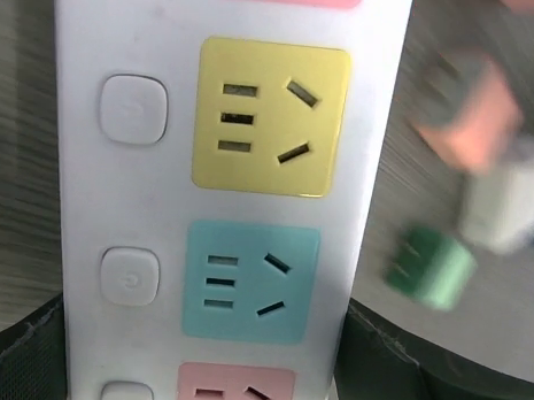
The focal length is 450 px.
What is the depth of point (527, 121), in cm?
29.8
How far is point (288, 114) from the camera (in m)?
0.104
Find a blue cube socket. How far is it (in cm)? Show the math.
Position in the image: (248, 285)
Opposite edges: (187, 277), (311, 288)
Size in the image = sqrt((311 - 187)**2 + (288 - 277)**2) = 124 px
True size ~ 3.3 cm
Depth = focal length * true size / size in the image = 450 * 3.3 / 124 = 12.0 cm
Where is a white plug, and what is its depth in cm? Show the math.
Position in the image: (509, 200)
Opposite edges: (493, 250), (530, 135)
Size in the image = sqrt((530 - 493)**2 + (250 - 135)**2) = 121 px
True size ~ 7.5 cm
Depth = focal length * true size / size in the image = 450 * 7.5 / 121 = 27.9 cm
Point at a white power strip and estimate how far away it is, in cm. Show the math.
Position in the image: (215, 200)
Opposite edges: (63, 245), (360, 245)
Size in the image = 360 - 63 = 297 px
True size ~ 7.6 cm
Depth = focal length * true size / size in the image = 450 * 7.6 / 297 = 11.5 cm
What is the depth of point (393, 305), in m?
0.297
